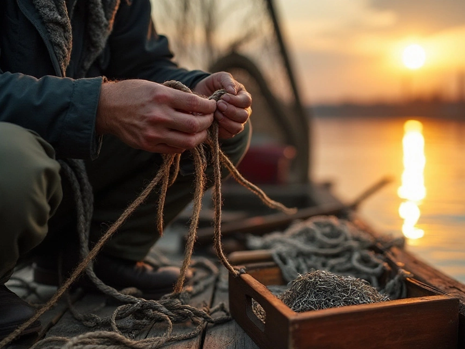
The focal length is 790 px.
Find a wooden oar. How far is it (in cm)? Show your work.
Location: (286, 219)
Opposite edges: (196, 241), (392, 180)
Size in the image = √((392 − 196)² + (241 − 180)²) = 205 px
Physical size ≈ 39.7 cm
Distance = focal length × physical size ÷ size in the image = 790 × 39.7 ÷ 205 = 153.0 cm
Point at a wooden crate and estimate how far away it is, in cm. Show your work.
Location: (343, 327)
Opposite edges: (232, 316), (457, 333)
Size in the image = √((457 − 232)² + (333 − 316)²) = 226 px
Physical size ≈ 22.2 cm
Distance = focal length × physical size ÷ size in the image = 790 × 22.2 ÷ 226 = 77.6 cm
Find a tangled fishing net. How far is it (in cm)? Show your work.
Location: (333, 254)
Opposite edges: (248, 237), (409, 273)
Size in the image = √((409 − 248)² + (273 − 237)²) = 165 px
Physical size ≈ 23.1 cm
Distance = focal length × physical size ÷ size in the image = 790 × 23.1 ÷ 165 = 110.6 cm
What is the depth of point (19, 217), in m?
0.756
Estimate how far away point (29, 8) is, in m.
0.876
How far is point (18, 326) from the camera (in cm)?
82.0
